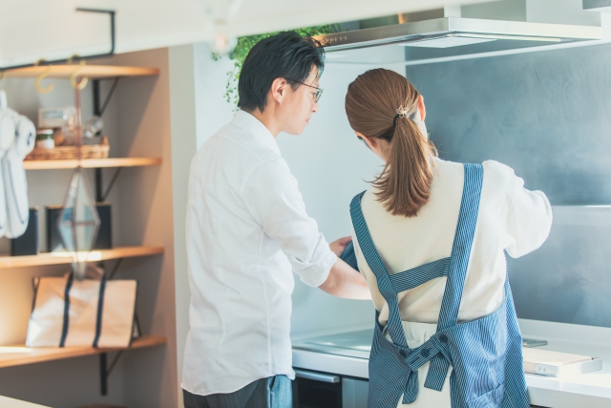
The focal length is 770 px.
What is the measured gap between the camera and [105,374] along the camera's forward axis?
2.75 metres

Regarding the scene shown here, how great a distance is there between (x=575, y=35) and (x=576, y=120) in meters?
0.32

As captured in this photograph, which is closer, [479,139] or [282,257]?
[282,257]

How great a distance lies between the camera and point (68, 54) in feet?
2.88

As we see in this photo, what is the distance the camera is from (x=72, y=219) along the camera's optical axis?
1001 millimetres

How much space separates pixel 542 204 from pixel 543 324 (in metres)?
0.78

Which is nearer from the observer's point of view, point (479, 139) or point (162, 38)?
point (162, 38)

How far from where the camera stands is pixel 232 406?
5.30 feet

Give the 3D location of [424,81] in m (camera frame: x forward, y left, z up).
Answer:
(2.40, -0.37, 0.38)

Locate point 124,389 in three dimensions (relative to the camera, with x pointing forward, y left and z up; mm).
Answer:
(2797, 660, -676)

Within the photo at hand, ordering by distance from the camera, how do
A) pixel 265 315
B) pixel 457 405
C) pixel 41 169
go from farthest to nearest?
pixel 41 169 → pixel 265 315 → pixel 457 405

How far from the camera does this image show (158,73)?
2525 mm

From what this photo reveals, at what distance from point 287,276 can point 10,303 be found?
129 centimetres

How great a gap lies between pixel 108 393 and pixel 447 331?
1.77 m

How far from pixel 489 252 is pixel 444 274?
9 cm

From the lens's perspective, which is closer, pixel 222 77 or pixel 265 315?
pixel 265 315

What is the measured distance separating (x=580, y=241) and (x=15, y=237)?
164 cm

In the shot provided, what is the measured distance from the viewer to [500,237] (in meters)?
1.39

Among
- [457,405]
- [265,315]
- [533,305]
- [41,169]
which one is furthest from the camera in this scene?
[41,169]

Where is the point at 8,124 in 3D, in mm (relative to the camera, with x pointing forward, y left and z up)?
(2260, 877, 234)

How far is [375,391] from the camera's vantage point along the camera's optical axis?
1.50 metres

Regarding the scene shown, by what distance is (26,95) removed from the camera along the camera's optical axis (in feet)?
8.54

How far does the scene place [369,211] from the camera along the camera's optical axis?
1476 millimetres
